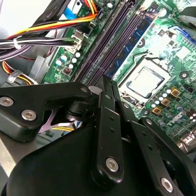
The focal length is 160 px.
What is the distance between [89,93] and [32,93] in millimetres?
42

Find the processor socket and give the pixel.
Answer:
(143, 82)

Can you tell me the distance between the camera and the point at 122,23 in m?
0.180

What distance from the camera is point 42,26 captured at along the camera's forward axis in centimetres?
14.1

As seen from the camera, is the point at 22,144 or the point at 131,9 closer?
the point at 22,144

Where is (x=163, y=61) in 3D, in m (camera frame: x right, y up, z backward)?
(0.082, 0.045, -0.204)

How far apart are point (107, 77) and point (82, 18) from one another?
0.061 metres

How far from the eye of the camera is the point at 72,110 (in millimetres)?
109

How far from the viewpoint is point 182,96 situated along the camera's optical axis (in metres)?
0.233

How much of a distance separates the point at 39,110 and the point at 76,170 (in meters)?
0.033

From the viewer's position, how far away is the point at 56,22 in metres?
0.142

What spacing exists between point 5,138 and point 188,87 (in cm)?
22.8

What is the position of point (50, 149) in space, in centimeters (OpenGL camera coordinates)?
(-1.9, -2.1, -6.5)

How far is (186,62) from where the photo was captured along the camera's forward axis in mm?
206

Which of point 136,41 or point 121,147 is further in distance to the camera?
point 136,41

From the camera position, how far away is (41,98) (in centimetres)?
8.5

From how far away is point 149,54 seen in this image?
0.661ft

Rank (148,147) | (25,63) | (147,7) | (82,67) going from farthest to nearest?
(25,63), (82,67), (147,7), (148,147)

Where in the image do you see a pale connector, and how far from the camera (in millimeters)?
(75, 40), 173 millimeters

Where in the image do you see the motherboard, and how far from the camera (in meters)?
(170, 66), 0.210 meters
